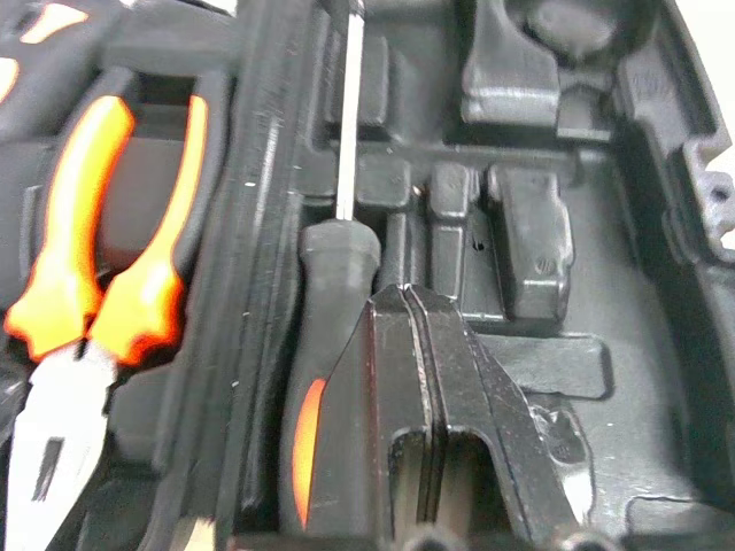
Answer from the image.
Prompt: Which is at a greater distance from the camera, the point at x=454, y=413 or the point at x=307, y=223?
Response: point at x=307, y=223

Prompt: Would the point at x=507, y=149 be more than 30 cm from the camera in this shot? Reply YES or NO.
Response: NO

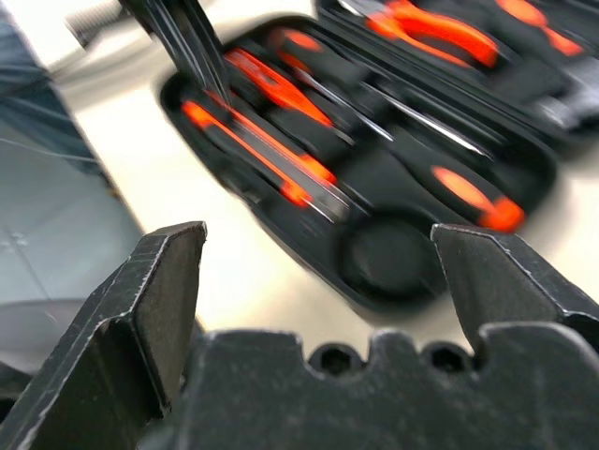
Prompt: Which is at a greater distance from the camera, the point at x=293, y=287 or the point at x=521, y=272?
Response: point at x=293, y=287

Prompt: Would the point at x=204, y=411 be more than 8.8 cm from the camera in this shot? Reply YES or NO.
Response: NO

